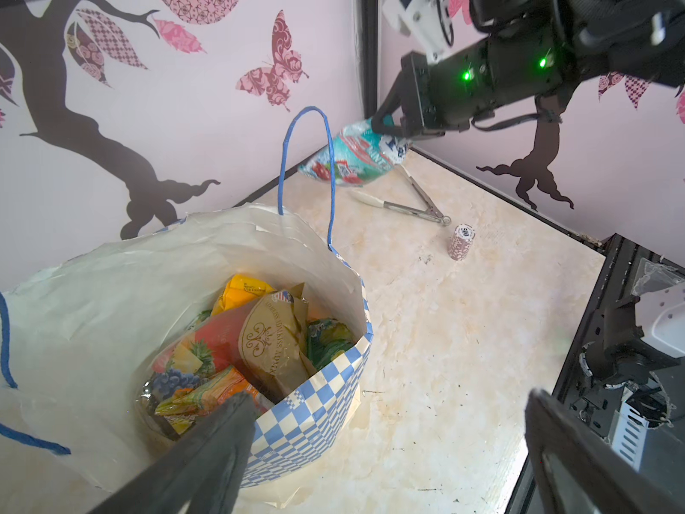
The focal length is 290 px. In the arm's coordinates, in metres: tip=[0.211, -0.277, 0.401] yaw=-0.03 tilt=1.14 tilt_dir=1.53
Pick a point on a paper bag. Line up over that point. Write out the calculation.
Paper bag: pixel (317, 401)
Spot straight below the gripper: (380, 472)
Error right in the picture ≈ -0.052 m
Error up in the picture ≈ 0.035 m
Picture right, in the arm's axes = (cos(yaw), sin(yaw)) = (cos(-0.03), sin(-0.03)) = (1.000, -0.030)
Picture up, in the arm's axes = (-sin(yaw), cos(yaw)) = (0.030, 1.000)
Move = error right × picture right + error up × picture up = -0.052 × (1.000, -0.030) + 0.035 × (0.030, 1.000) = (-0.051, 0.037) m
New position = tip + move = (0.211, -0.277) + (-0.051, 0.037) = (0.160, -0.240) m
Length of the move = √((-0.051)² + 0.037²) = 0.063 m
Lined up already (within 0.02 m)? 0.063 ≥ 0.02, so no
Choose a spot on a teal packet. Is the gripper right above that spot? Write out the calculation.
Teal packet: pixel (352, 158)
Spot straight below the gripper: (380, 472)
Error right in the picture ≈ -0.036 m
Error up in the picture ≈ 0.284 m
Picture right, in the arm's axes = (cos(yaw), sin(yaw)) = (cos(-0.03), sin(-0.03)) = (1.000, -0.030)
Picture up, in the arm's axes = (-sin(yaw), cos(yaw)) = (0.030, 1.000)
Move = error right × picture right + error up × picture up = -0.036 × (1.000, -0.030) + 0.284 × (0.030, 1.000) = (-0.027, 0.285) m
New position = tip + move = (0.211, -0.277) + (-0.027, 0.285) = (0.184, 0.008) m
Length of the move = √((-0.027)² + 0.285²) = 0.286 m
Lined up (within 0.02 m)? 0.286 ≥ 0.02, so no
